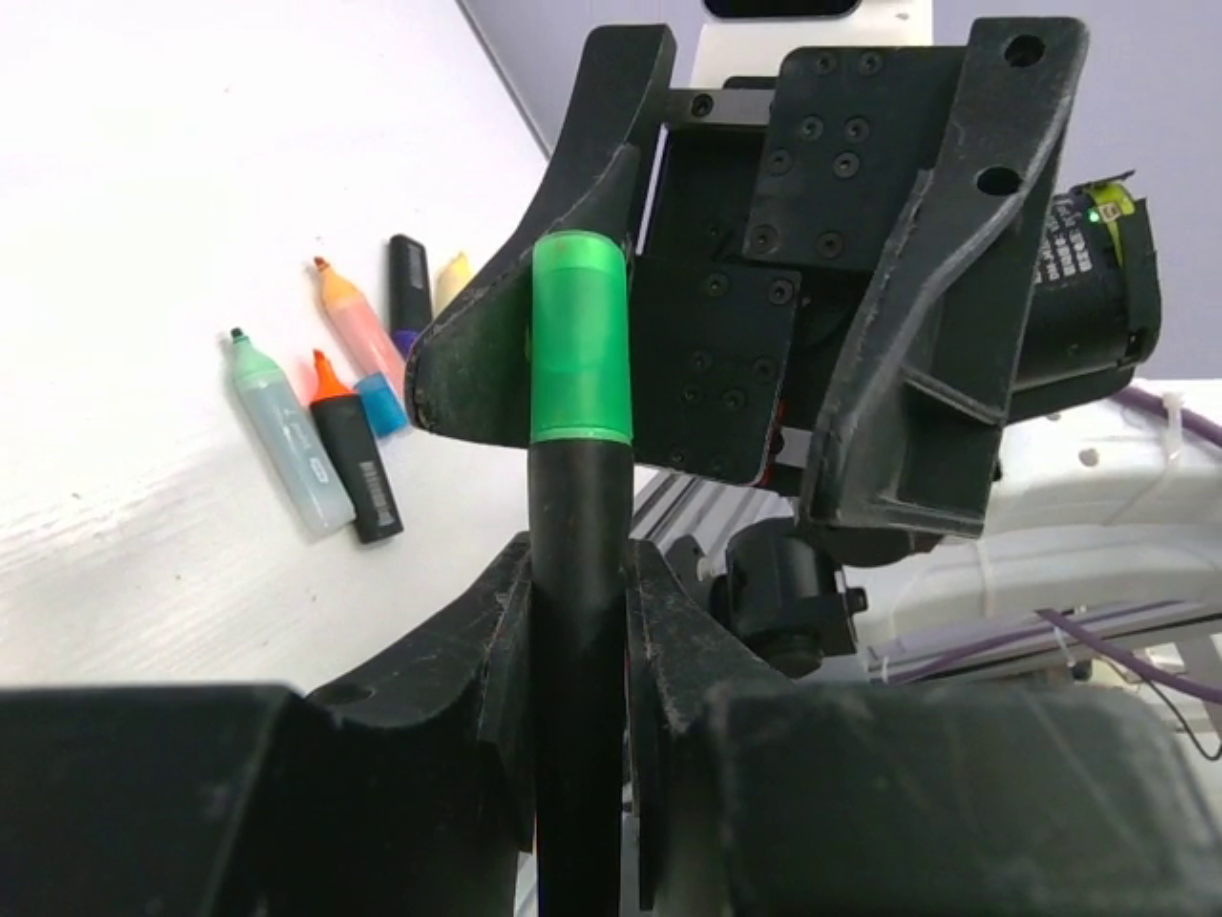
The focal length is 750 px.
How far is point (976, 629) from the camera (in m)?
0.696
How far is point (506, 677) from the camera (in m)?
0.082
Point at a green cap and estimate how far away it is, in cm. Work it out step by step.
Location: (579, 339)
Opposite edges: (531, 338), (627, 338)
Size in the image = 627 − 531 = 96 px
True size ≈ 1.6 cm
Depth = focal length × true size / size in the image = 750 × 1.6 / 96 = 12.5 cm
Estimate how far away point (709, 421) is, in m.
0.176
